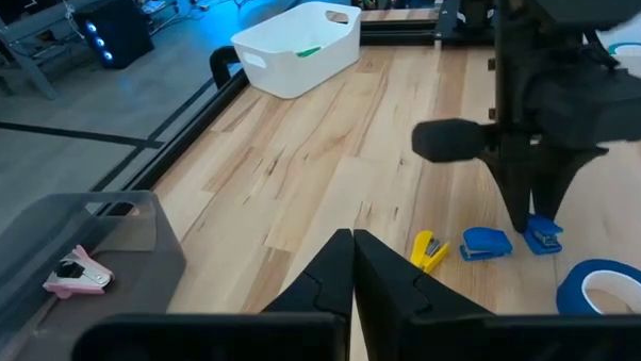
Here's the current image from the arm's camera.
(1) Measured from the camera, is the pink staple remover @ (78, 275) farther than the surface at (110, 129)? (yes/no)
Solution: no
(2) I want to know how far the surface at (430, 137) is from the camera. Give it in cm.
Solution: approximately 25.4 cm
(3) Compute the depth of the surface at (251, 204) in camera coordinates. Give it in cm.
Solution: approximately 39.3 cm
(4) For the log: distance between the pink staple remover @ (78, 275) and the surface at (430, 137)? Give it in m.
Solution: approximately 0.344 m
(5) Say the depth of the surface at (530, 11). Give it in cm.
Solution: approximately 19.5 cm
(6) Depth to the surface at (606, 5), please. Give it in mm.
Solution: approximately 166 mm
